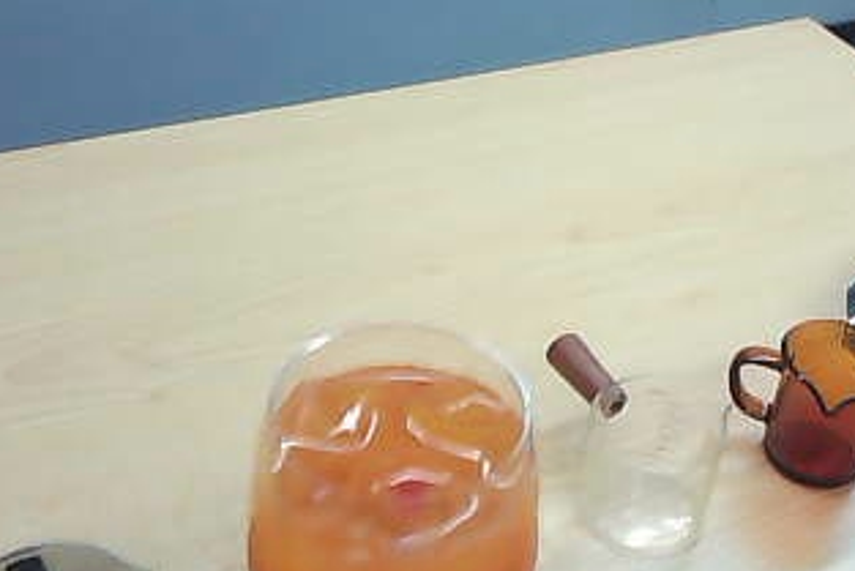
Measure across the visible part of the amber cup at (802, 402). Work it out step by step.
Physical size ≈ 7.4 cm
Edge pixels: (774, 460), (843, 321)
Apparent size = sqrt((843 - 774)^2 + (460 - 321)^2) = 155 px
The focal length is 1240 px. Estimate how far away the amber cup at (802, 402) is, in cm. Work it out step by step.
Distance = focal length * physical size / apparent size = 1240 * 7.4 / 155 = 59.2 cm
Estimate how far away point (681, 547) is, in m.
0.547
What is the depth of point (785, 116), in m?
0.873
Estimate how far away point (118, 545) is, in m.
0.507
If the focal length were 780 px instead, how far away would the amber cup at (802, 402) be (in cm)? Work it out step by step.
Distance = focal length * physical size / apparent size = 780 * 7.4 / 155 = 37.2 cm
